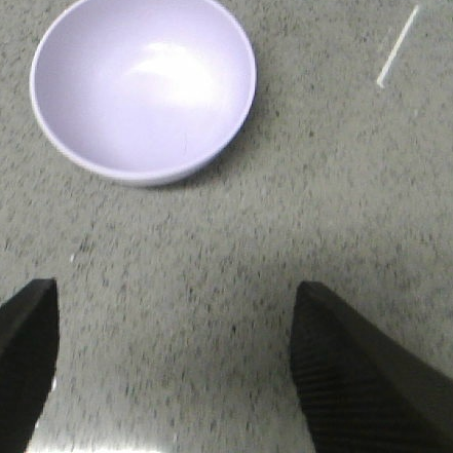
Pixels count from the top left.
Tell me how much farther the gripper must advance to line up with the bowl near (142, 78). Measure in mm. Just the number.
253
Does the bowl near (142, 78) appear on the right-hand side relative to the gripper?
no
